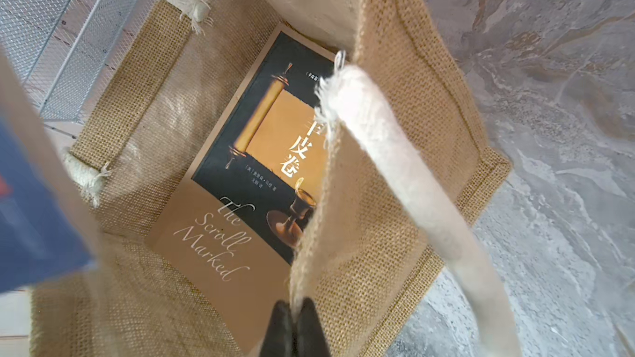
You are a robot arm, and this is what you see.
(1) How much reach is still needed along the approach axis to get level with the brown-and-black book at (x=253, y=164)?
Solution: About 147 millimetres along the axis.
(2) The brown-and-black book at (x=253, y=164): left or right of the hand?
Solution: The brown-and-black book at (x=253, y=164)? left.
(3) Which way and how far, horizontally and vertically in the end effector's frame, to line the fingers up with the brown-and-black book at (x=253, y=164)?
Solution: It's 35 millimetres to the left and 37 millimetres down.
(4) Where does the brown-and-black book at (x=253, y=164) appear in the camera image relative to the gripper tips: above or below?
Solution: In the camera image, the brown-and-black book at (x=253, y=164) is above the gripper tips.
